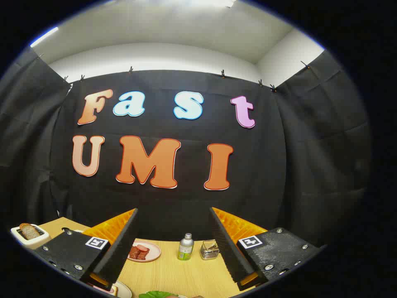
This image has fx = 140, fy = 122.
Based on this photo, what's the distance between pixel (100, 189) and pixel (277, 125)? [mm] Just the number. 1392
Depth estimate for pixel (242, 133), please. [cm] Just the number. 87.3
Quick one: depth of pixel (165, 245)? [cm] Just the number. 51.2
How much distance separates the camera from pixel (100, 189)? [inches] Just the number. 26.1
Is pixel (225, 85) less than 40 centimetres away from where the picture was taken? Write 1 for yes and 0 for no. 0
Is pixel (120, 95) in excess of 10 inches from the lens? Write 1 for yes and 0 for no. 1
